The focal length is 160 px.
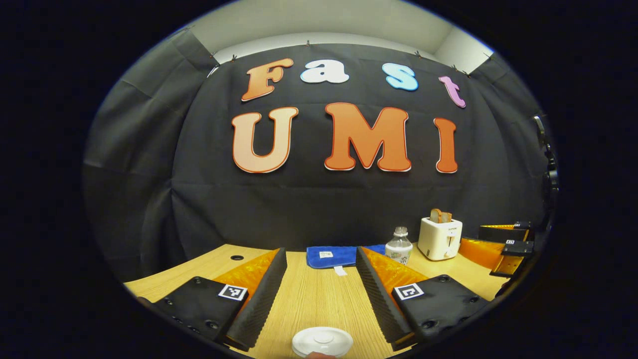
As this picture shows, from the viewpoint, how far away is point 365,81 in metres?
0.611

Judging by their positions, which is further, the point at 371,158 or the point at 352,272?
the point at 371,158

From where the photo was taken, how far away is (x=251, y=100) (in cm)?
64.5

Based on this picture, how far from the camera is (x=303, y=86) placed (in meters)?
0.633

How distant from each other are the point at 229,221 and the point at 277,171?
36.5cm

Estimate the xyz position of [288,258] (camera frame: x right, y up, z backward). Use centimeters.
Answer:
(-12.8, -36.4, -59.8)

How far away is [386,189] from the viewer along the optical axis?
0.591 m

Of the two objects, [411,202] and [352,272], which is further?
[411,202]

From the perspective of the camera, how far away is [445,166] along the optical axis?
0.541 meters

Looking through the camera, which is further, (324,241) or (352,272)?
(324,241)

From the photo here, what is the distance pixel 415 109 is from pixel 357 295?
2.841 feet

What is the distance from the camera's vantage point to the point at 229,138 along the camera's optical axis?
0.645m

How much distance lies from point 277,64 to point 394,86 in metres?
0.646

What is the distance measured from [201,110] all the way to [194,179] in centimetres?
40.6

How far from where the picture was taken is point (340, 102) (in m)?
0.613

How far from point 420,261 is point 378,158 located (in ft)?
1.614

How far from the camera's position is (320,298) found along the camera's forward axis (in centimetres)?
31.5

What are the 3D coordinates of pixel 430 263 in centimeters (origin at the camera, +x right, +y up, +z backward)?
(40.8, -33.3, -40.6)

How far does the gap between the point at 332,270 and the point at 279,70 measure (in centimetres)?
109.0

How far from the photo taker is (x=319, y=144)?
0.623 metres

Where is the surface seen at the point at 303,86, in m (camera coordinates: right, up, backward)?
(-0.073, 0.526, -0.633)
